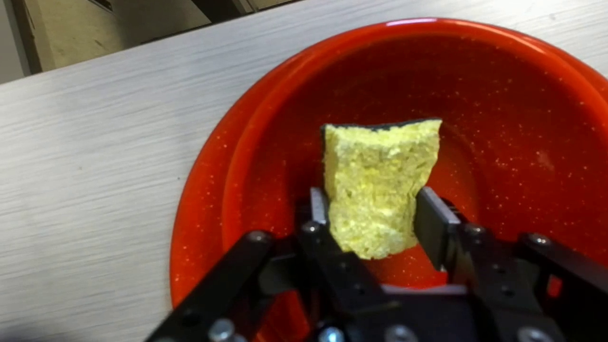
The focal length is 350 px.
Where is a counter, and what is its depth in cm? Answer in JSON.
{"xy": [95, 166], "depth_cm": 20.5}
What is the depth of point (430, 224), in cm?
14.8
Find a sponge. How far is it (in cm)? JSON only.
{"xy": [382, 166], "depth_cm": 14.9}
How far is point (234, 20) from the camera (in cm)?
19.4
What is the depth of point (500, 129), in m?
0.175
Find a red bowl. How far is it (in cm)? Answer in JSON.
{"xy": [517, 90], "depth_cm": 16.0}
